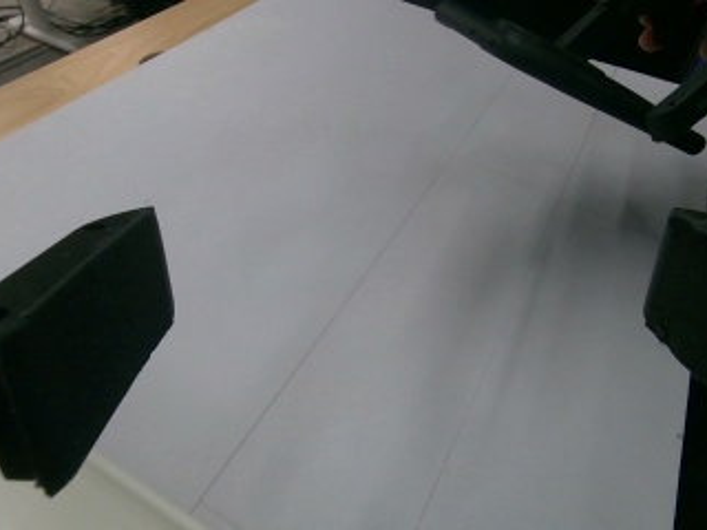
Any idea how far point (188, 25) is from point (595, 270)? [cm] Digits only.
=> 50.6
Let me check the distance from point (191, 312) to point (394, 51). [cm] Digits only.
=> 35.7
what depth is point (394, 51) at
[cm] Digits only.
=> 49.9
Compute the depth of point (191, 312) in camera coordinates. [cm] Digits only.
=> 28.6
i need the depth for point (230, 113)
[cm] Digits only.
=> 41.5
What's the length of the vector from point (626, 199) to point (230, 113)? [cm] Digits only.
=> 33.6
